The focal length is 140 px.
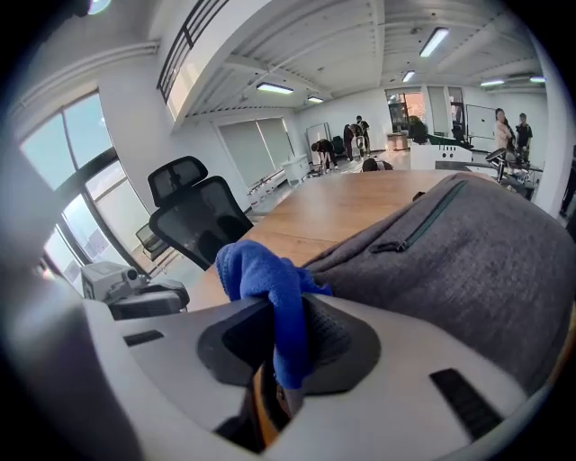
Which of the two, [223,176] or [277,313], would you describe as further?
[223,176]

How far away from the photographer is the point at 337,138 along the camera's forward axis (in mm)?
5121

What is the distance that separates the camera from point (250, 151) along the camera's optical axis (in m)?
4.018

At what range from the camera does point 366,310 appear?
6.5 centimetres

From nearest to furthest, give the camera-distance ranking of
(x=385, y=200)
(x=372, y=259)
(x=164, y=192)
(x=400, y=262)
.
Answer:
(x=400, y=262) → (x=372, y=259) → (x=385, y=200) → (x=164, y=192)

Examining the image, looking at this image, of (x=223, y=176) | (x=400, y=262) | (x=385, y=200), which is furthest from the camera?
(x=223, y=176)

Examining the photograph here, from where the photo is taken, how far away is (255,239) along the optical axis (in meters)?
0.465

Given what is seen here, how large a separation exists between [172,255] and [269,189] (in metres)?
3.383

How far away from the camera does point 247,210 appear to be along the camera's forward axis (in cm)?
395.8

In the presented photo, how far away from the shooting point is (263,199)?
13.811 feet

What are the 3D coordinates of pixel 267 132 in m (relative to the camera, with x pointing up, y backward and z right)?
(3.564, -4.531, -0.805)

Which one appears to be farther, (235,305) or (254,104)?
(254,104)

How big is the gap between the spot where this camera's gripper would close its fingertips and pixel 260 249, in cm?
3.8

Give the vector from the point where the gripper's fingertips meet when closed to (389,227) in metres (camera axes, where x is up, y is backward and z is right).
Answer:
(0.052, -0.032, 0.125)

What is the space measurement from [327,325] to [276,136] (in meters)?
6.129

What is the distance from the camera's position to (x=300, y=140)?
585.9 centimetres

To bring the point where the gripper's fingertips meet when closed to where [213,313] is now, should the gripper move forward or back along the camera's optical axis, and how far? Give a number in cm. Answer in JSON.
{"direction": "back", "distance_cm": 4.5}

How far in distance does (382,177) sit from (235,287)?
66.3 cm

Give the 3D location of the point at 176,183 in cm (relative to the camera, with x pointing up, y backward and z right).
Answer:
(24.1, -61.0, -62.2)

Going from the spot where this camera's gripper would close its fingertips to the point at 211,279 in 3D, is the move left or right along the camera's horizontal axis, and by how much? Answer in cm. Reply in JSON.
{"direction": "left", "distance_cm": 22.8}

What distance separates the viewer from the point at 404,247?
0.103 meters

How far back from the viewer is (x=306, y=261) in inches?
12.02

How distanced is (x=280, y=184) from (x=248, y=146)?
5.684ft

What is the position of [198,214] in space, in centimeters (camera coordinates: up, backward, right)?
(6.7, -68.3, -51.0)

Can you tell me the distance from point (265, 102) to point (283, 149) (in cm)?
201.2

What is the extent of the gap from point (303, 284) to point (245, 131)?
5002 mm

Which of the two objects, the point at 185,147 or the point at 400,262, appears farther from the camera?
the point at 185,147
